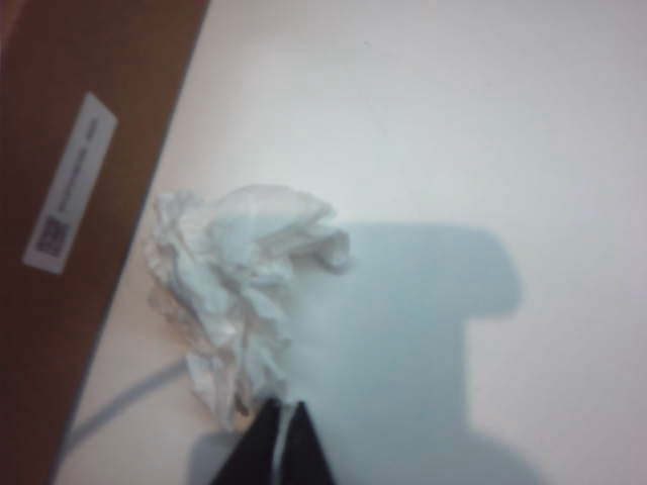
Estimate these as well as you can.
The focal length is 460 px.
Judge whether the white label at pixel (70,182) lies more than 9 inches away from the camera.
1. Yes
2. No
2
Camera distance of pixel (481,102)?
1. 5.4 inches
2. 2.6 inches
1
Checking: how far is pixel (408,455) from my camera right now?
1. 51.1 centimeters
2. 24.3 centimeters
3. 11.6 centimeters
3
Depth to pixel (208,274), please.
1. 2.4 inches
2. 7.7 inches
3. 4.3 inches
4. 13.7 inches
3
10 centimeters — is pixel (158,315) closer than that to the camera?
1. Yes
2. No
2
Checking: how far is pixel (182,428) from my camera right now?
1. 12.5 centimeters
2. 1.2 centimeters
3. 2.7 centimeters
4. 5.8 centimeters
1
